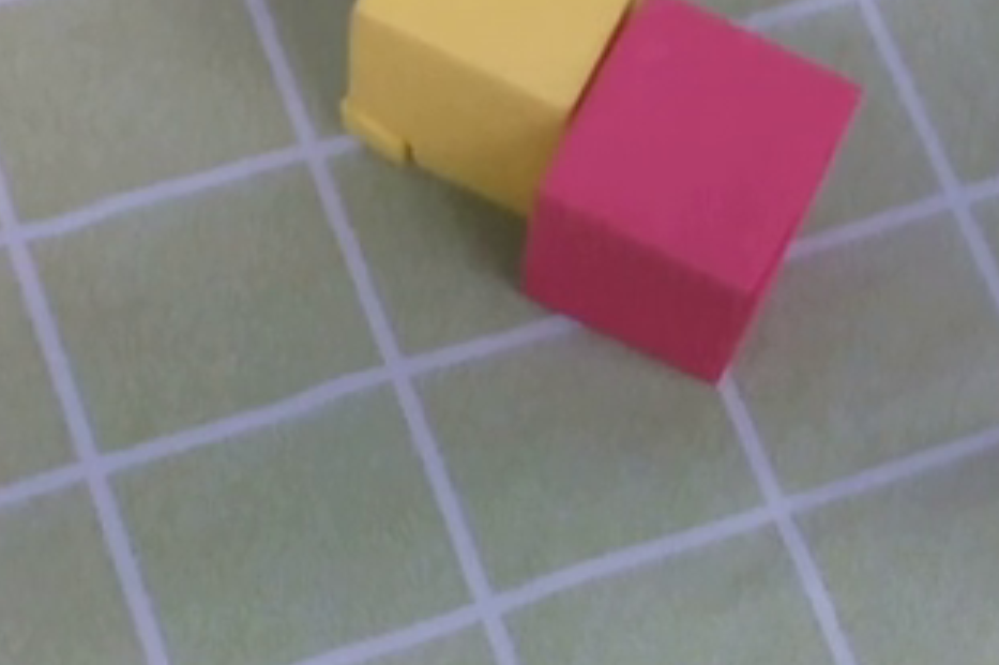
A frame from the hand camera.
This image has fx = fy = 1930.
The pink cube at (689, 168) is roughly 3.6 cm across.
